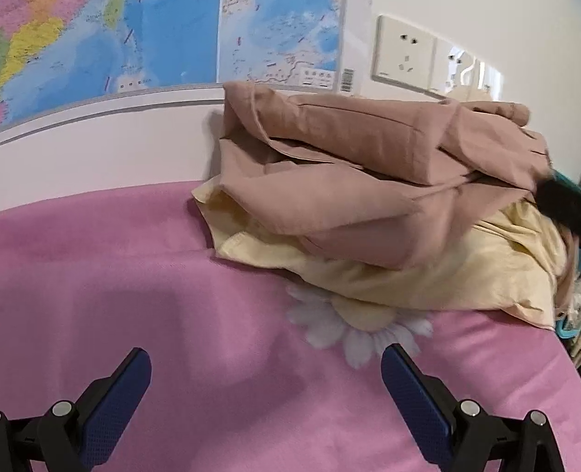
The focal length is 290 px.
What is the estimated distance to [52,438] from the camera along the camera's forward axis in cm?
3.8

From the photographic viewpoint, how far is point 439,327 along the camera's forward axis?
240mm

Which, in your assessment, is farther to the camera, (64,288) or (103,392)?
(64,288)

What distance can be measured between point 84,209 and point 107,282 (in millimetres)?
120

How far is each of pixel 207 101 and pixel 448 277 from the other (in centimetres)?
30.2

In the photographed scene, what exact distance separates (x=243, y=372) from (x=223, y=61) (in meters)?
0.300

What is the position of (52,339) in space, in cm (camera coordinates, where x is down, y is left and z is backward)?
(8.5, 20.8, -17.1)

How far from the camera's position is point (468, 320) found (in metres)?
0.252

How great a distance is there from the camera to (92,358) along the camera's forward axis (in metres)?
0.169

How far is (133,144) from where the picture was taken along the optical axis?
279 mm

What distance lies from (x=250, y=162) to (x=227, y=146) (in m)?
0.036

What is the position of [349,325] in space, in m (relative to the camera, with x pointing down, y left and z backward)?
(0.075, -0.052, -0.232)

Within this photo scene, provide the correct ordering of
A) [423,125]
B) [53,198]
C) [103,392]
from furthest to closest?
[53,198], [423,125], [103,392]

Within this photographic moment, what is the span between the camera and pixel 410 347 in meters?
0.218

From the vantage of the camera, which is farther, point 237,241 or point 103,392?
point 237,241

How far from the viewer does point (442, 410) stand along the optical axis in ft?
0.210

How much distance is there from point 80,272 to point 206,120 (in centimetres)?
21.6

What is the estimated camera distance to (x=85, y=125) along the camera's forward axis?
0.810ft

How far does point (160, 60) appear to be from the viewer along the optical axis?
0.783ft

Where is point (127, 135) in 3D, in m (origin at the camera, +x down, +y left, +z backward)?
(-0.120, 0.181, -0.271)

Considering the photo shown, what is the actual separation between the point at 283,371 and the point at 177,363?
0.080 meters

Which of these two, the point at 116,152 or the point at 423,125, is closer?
the point at 423,125

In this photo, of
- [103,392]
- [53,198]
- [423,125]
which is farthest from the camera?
[53,198]
